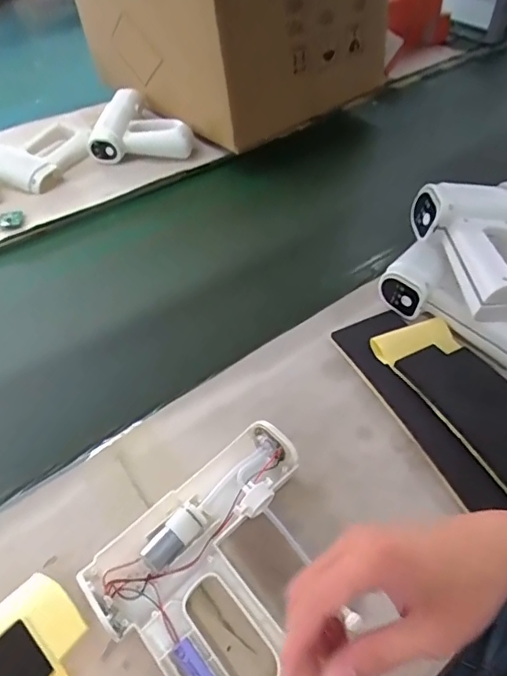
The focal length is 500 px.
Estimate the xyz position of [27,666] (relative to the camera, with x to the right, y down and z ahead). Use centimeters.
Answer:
(-14.0, 20.5, 31.1)

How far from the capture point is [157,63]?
0.894m

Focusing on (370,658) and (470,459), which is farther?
(470,459)

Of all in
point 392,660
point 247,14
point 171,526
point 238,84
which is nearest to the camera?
point 392,660

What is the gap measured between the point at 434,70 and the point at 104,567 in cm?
112.2

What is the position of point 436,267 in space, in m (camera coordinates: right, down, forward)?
(0.221, -0.086, 0.605)

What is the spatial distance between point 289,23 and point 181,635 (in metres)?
0.799

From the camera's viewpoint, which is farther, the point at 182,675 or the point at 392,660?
the point at 182,675

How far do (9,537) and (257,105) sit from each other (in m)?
0.857

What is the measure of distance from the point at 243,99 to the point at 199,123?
0.139 metres

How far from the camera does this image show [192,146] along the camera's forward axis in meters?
0.893

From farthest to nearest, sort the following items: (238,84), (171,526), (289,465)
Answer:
(238,84)
(289,465)
(171,526)

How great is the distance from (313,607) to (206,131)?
2.709 feet

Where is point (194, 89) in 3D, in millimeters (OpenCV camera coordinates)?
(-101, -424, 855)

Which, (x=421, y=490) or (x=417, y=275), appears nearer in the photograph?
(x=421, y=490)

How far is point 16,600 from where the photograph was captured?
1.101ft

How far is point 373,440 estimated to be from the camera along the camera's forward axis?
0.525 metres

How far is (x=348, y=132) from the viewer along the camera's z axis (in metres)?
1.044

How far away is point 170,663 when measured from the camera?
37.7cm

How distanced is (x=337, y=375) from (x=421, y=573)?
0.310 metres

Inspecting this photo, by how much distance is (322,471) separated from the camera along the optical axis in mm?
494

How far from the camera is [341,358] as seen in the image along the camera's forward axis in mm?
586

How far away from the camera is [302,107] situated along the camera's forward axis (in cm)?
93.9
